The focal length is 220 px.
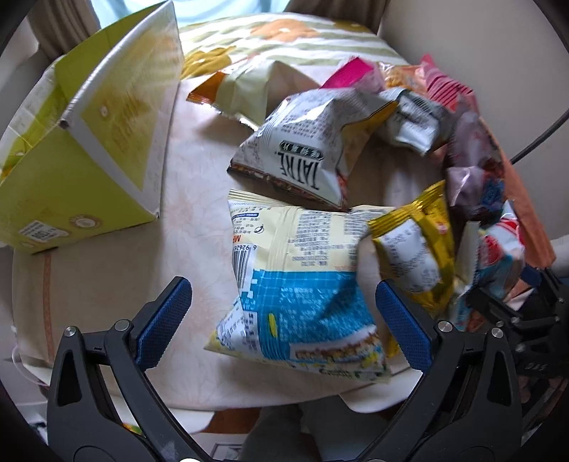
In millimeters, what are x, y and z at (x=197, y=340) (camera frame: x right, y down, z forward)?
(-69, 96, 145)

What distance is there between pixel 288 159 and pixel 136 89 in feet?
0.468

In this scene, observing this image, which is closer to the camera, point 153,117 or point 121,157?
point 121,157

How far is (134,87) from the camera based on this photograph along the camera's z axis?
0.396 ft

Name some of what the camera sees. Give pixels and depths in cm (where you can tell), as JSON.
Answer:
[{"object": "pale round table", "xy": [185, 149], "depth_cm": 21.4}, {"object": "green carton", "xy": [89, 142]}]

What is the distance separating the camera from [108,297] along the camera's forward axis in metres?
0.149

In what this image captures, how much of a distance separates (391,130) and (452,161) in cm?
6.8

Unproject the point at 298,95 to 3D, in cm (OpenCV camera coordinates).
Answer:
(1.3, -11.2, 17.4)

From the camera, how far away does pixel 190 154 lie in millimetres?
212

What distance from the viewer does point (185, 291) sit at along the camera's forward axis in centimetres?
10.3

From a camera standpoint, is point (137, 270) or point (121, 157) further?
point (137, 270)

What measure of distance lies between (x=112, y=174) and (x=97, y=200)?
36 millimetres

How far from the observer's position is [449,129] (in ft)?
0.506

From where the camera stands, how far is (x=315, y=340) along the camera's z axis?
92 mm

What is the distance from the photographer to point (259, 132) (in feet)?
0.533

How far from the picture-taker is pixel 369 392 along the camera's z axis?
124 millimetres

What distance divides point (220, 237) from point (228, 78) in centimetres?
16.4

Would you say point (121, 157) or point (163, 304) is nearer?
point (163, 304)
